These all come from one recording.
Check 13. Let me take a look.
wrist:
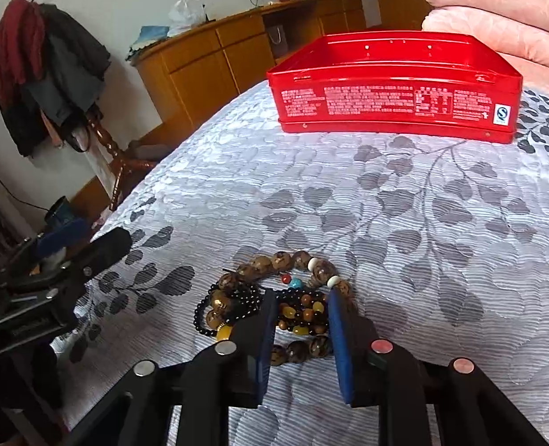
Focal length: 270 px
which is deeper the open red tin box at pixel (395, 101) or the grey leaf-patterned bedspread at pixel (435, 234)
open red tin box
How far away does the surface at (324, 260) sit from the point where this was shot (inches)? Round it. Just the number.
6
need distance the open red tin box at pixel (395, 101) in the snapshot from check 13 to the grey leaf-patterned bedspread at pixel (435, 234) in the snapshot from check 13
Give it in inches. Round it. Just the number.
5
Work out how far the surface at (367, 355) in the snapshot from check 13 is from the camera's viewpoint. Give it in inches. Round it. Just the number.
3
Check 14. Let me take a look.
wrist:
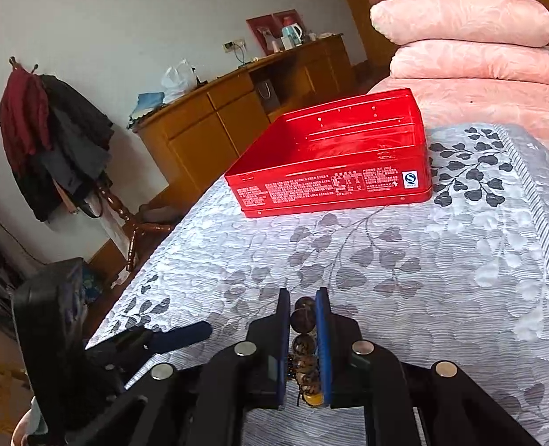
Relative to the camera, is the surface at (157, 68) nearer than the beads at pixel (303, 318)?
no
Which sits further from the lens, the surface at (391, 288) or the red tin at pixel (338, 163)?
red tin at pixel (338, 163)
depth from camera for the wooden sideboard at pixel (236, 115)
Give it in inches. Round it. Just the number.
70
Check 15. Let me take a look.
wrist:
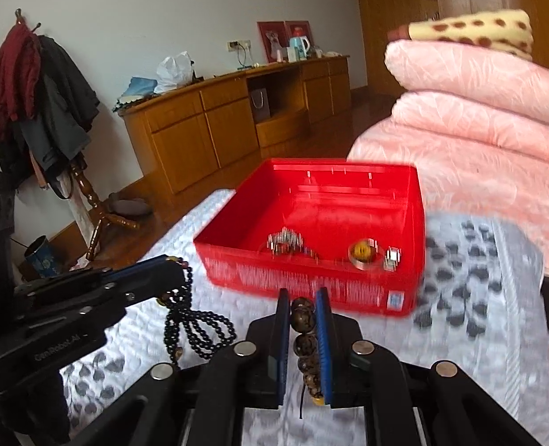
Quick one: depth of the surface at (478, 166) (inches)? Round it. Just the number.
23
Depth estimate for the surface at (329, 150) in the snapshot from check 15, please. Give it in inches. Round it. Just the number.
75
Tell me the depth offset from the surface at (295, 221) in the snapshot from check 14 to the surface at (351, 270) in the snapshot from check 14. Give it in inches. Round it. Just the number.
-4
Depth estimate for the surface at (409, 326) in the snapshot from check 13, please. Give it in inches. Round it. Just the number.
5
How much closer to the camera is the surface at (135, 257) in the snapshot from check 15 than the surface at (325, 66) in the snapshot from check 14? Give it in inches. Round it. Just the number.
39
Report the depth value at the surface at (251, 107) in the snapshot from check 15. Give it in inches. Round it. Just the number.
75
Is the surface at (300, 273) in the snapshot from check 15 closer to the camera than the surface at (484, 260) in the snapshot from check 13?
no
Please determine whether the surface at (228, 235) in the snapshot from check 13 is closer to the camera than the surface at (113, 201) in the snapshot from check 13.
yes
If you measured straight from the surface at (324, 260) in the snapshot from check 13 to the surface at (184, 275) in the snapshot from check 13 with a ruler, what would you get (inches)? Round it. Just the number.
4
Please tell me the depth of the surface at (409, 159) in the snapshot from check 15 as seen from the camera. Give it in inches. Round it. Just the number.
27
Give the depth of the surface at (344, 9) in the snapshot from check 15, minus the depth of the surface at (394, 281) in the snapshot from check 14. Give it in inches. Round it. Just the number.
103
